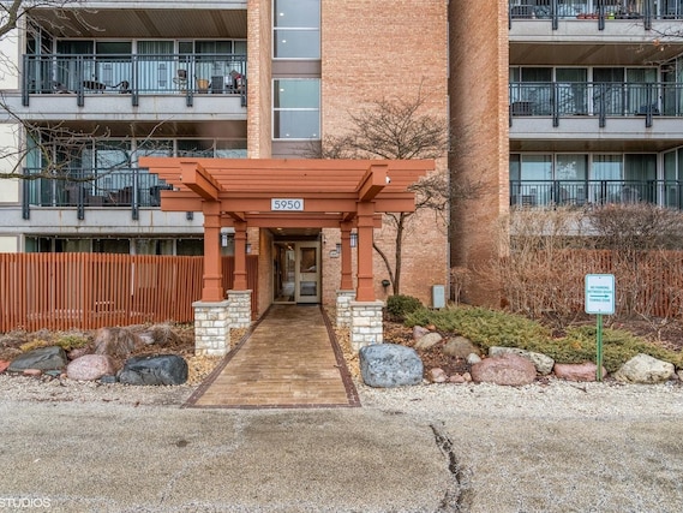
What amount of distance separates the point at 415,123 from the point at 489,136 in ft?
12.1

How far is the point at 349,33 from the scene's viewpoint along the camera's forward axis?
1459cm

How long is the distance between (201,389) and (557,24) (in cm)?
1493

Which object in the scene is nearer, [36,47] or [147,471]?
[147,471]

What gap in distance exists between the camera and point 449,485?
3461mm

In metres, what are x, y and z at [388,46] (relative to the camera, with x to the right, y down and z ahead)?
(1.62, -7.31, 14.63)

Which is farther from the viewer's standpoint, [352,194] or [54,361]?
[352,194]

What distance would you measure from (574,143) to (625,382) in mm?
10537

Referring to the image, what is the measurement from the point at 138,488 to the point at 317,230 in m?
12.6

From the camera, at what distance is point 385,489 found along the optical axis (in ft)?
11.1

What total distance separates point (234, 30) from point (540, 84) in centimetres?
1023

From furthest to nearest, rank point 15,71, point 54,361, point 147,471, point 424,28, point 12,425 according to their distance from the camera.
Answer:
point 424,28 → point 15,71 → point 54,361 → point 12,425 → point 147,471

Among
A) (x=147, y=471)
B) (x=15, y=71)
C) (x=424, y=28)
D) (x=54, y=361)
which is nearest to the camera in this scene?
(x=147, y=471)

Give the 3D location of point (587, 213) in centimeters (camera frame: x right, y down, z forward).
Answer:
(677, -119, 1164)

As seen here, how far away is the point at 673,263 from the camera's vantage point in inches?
382

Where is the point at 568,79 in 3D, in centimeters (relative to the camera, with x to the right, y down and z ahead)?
(821, -639, 1532)

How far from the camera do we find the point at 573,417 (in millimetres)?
5029

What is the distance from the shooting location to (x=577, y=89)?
46.7 ft

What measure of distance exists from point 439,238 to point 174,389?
35.5 feet

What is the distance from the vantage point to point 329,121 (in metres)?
14.5

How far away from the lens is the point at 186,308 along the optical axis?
11.4 metres

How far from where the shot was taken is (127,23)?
522 inches

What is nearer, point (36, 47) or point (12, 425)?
point (12, 425)
